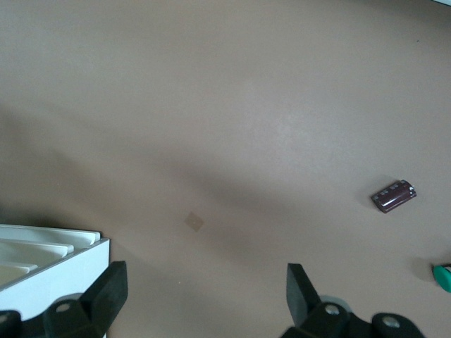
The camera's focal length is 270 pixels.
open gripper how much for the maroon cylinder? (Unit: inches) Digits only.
1.3

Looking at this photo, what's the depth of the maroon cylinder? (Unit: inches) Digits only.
15.6

